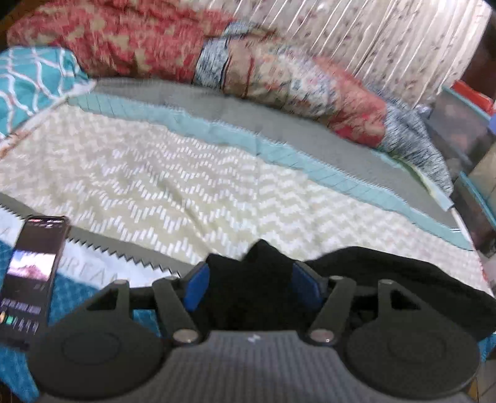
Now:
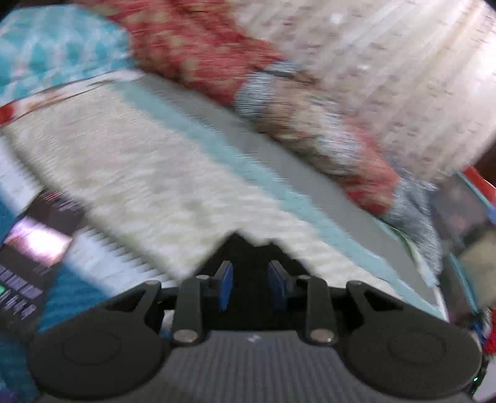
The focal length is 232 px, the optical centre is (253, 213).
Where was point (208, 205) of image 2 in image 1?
[180, 180]
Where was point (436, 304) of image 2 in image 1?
[456, 227]
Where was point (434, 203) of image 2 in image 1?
[431, 125]
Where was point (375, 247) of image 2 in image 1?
[377, 179]
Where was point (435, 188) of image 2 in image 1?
[427, 108]
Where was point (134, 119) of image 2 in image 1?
[96, 125]
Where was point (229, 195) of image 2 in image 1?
[202, 164]
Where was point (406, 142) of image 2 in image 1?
[385, 69]
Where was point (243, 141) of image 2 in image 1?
[211, 110]
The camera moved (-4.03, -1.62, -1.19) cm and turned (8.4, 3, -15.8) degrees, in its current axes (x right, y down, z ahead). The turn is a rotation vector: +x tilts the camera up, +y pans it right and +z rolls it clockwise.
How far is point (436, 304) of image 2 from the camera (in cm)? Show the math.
Match in image 1: (456, 227)
Lens distortion: too large to triangulate
Estimated depth ≈ 62.8 cm
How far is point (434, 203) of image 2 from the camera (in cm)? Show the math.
Match in image 1: (431, 125)
Lens distortion: too large to triangulate
Estimated depth ≈ 112.0 cm
